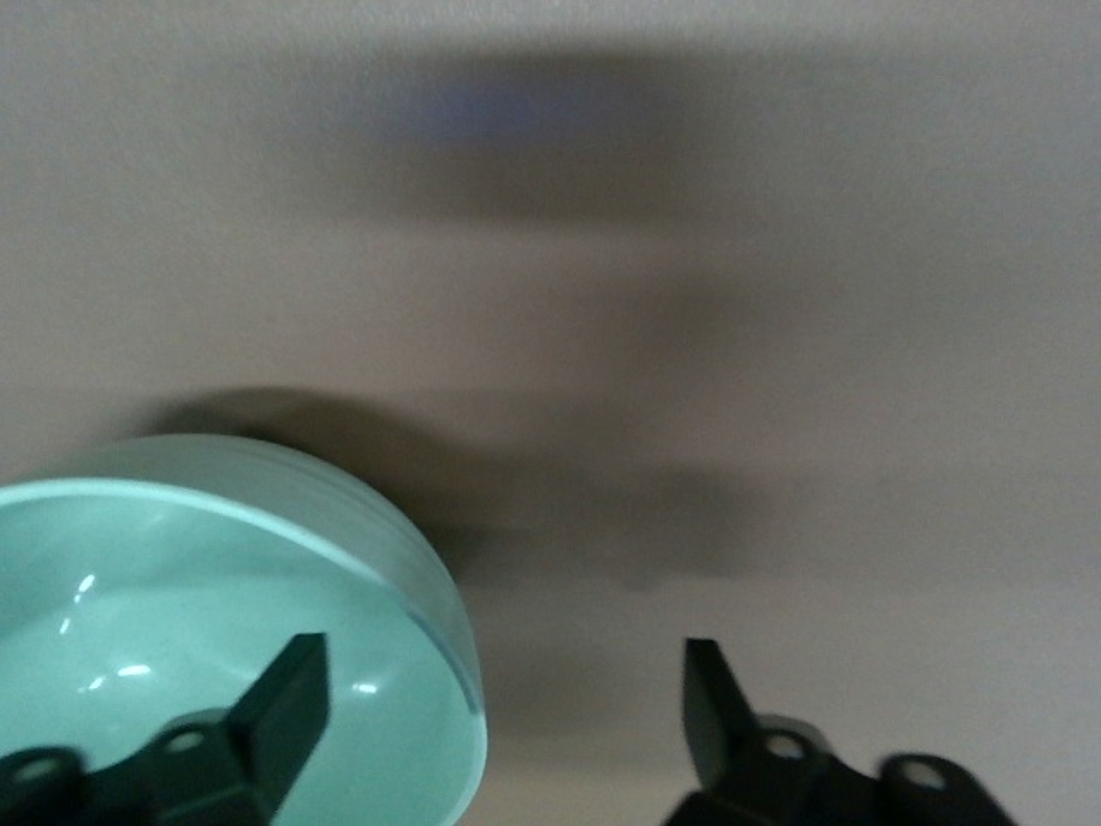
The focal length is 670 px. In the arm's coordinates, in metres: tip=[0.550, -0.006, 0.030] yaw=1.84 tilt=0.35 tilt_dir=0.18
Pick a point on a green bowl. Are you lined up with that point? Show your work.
Green bowl: at (169, 560)
Going straight down, the gripper lands at: (520, 563)
Offset right in the picture ≈ -0.094 m
Offset up in the picture ≈ 0.012 m
Picture right, in the arm's axes = (cos(yaw), sin(yaw)) = (cos(1.84), sin(1.84)) = (-0.266, 0.964)
Picture up, in the arm's axes = (-sin(yaw), cos(yaw)) = (-0.964, -0.266)
Move = offset right × picture right + offset up × picture up = -0.094 × (-0.266, 0.964) + 0.012 × (-0.964, -0.266) = (0.013, -0.094) m
Target = tip + move = (0.550, -0.006) + (0.013, -0.094) = (0.563, -0.100) m
Distance to move = √(0.013² + (-0.094)²) = 0.095 m
Lined up (within 0.02 m)? 0.095 ≥ 0.02, so no
